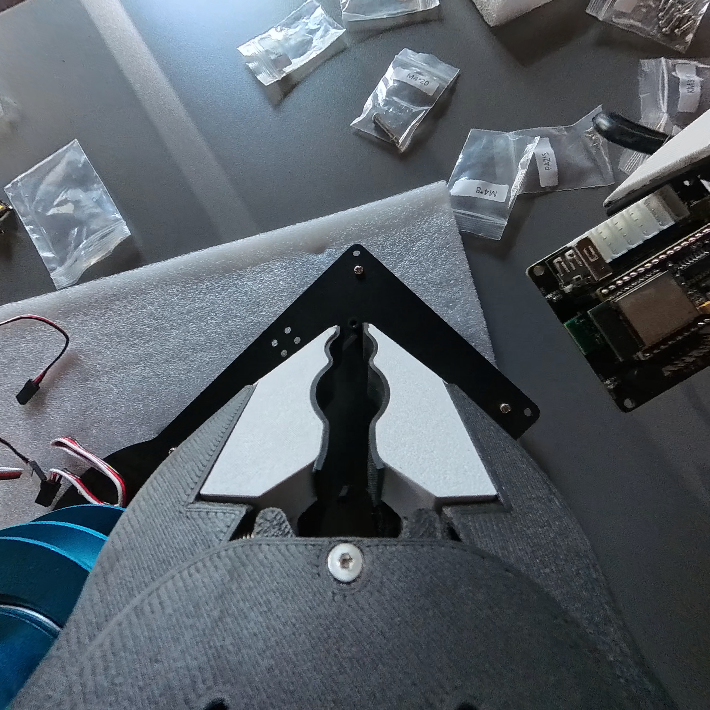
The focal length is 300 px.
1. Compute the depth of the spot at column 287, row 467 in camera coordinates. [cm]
The depth is 7.0 cm.
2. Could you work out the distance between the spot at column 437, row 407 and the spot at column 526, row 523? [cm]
Close to 3.4 cm.
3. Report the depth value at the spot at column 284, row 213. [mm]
It's about 185 mm away.
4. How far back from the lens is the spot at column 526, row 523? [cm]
5.9 cm.
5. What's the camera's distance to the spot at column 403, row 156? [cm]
About 18.1 cm from the camera.
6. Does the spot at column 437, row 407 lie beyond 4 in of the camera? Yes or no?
no
